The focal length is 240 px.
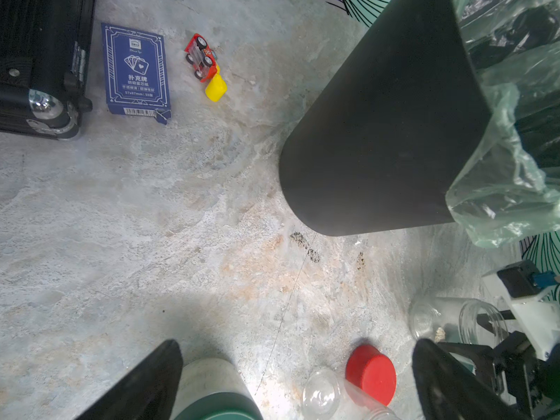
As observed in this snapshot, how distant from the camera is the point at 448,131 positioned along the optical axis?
0.126m

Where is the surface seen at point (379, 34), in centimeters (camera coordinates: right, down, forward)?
(6.6, -10.8, 15.3)

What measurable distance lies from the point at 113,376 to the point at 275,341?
0.545 ft

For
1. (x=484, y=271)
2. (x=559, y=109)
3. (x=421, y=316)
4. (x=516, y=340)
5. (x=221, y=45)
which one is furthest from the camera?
(x=484, y=271)

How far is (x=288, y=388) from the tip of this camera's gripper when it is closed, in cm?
25.1

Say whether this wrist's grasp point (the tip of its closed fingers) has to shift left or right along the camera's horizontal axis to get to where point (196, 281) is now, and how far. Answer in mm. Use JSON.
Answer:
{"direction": "left", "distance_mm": 102}

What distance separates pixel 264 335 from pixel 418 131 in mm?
265

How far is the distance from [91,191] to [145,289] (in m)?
0.110

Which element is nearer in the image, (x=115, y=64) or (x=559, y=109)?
(x=559, y=109)

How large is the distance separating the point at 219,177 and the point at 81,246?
152 millimetres

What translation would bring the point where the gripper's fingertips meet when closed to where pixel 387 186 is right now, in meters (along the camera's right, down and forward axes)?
(0.080, -0.070, 0.089)

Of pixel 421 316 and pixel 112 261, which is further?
pixel 421 316

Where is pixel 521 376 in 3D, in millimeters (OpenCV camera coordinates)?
(255, 164, 226)

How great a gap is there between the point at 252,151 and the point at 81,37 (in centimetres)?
19.2

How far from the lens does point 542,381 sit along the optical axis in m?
0.227

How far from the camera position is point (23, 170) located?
244mm

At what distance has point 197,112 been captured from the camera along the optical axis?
1.028 ft

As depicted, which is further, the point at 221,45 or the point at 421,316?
the point at 421,316

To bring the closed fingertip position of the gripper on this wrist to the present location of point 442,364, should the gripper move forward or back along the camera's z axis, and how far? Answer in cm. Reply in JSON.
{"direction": "back", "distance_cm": 2.0}

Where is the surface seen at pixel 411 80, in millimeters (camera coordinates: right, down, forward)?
(77, -71, 134)

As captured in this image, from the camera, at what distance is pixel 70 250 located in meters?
0.245

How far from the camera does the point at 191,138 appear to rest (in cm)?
30.5

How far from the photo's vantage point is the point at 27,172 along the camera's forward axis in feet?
0.800

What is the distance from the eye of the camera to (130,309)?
252mm

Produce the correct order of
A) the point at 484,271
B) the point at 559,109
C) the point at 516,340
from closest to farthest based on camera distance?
the point at 559,109
the point at 516,340
the point at 484,271

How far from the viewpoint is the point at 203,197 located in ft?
0.973

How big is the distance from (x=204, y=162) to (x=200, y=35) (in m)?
0.147
